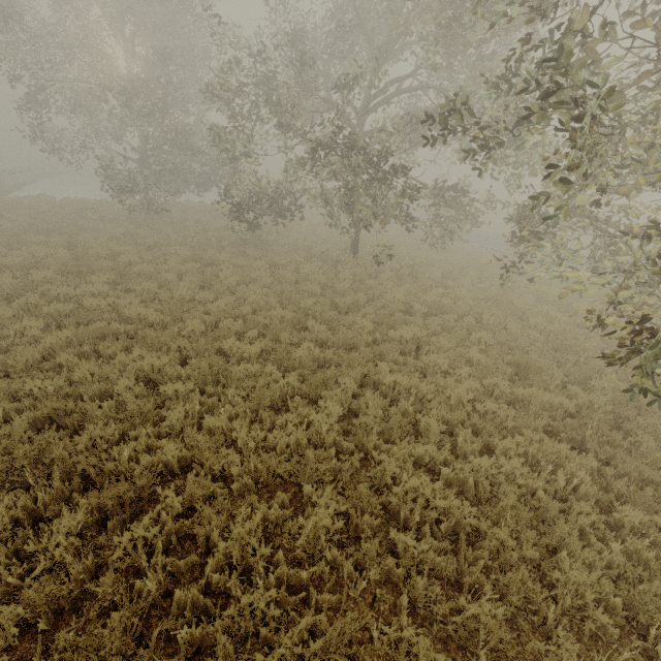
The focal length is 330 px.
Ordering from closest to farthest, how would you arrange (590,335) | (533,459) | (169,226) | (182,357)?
(533,459) → (182,357) → (590,335) → (169,226)

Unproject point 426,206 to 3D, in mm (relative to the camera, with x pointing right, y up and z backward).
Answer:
(3970, 5172, -13734)

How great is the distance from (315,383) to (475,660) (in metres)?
4.38

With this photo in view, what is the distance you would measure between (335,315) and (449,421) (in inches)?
187

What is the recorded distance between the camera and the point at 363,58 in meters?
15.4

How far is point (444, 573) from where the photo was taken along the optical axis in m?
3.95

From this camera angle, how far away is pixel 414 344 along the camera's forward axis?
29.1ft

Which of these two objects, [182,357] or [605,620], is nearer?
[605,620]

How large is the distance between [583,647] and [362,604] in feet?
7.72

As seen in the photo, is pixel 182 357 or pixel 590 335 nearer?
pixel 182 357

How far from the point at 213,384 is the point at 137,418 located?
1707 mm

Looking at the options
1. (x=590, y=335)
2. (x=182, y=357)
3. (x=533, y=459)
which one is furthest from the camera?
(x=590, y=335)

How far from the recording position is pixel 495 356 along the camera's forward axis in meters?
8.42

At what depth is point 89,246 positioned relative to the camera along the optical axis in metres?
13.7

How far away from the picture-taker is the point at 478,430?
20.7ft

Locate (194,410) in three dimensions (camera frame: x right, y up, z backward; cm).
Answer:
(-244, -144, -594)

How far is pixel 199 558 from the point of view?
3.96 metres

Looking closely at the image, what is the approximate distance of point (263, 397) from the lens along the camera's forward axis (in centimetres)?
615

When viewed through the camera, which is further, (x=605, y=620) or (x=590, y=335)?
(x=590, y=335)

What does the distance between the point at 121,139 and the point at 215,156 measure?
5.84 meters

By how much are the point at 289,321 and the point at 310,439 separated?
14.4 ft

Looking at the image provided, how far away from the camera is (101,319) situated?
8.34 meters

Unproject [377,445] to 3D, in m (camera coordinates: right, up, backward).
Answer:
(0.79, -1.94, -5.58)
